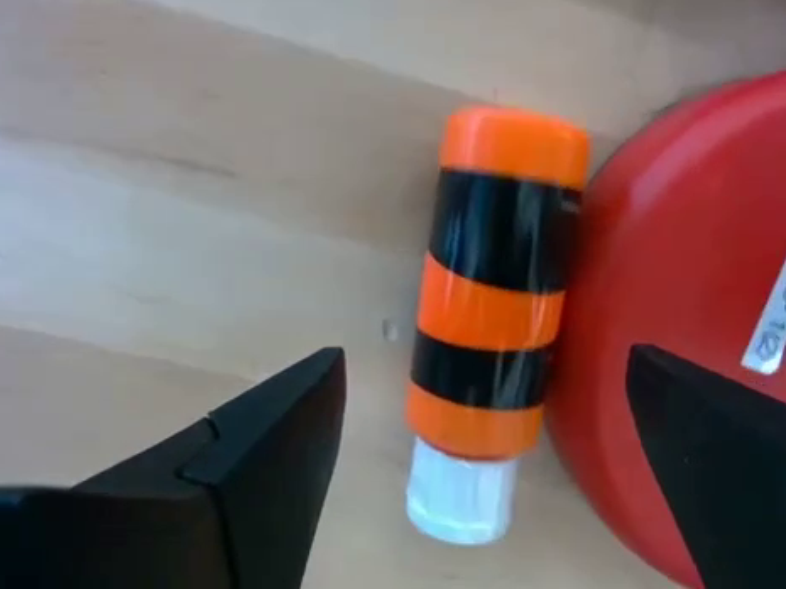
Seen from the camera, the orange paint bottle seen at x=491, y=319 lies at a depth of 12 cm.
